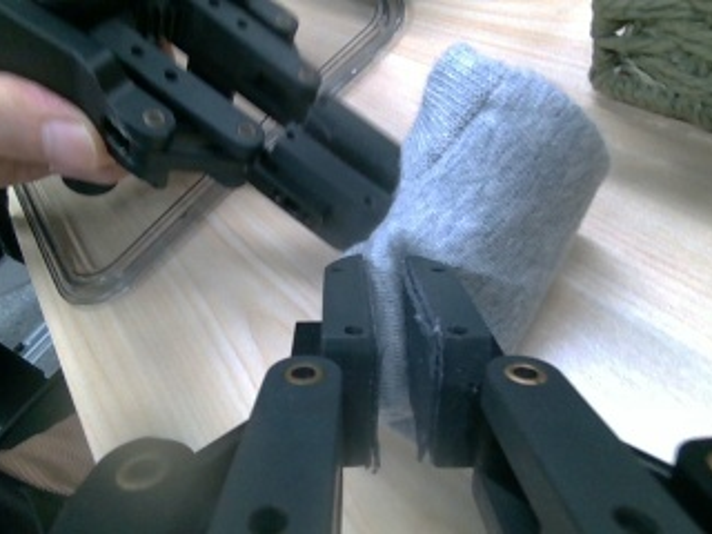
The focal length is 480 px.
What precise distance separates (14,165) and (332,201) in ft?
0.368

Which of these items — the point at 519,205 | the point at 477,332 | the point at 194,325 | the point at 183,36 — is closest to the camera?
the point at 477,332

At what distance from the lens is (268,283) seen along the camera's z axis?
0.168 meters

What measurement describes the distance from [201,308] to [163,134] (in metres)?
0.078

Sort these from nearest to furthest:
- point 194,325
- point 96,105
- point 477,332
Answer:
1. point 477,332
2. point 96,105
3. point 194,325

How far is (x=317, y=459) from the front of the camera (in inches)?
2.04

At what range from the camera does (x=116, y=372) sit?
17.4 centimetres

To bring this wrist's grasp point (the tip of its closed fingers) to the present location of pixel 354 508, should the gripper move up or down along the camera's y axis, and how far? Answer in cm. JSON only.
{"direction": "down", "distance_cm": 5.3}

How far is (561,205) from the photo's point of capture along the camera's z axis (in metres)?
0.096

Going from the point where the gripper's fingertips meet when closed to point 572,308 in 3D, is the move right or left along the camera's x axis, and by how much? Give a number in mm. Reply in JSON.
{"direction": "right", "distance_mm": 50}

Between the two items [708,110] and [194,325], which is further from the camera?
[194,325]

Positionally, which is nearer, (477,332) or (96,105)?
(477,332)

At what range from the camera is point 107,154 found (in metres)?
0.124

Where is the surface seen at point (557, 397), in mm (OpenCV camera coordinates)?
(26, 17, 62)

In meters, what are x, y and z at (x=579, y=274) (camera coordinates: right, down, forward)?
(0.059, 0.002, 0.130)

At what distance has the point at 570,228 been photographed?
100 millimetres

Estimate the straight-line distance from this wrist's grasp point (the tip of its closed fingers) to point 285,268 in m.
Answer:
0.064

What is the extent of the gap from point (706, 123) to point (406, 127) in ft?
0.300

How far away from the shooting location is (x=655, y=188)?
134 millimetres

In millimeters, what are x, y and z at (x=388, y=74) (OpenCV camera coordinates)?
(13, -80, 201)

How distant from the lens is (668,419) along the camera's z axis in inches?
4.19

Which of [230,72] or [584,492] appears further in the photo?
[230,72]

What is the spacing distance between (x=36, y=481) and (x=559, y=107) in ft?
1.049

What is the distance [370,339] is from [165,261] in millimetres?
147

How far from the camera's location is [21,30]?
11.0 cm

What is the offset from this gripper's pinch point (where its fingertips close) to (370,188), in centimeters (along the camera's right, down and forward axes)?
(-0.2, -2.9, 1.7)
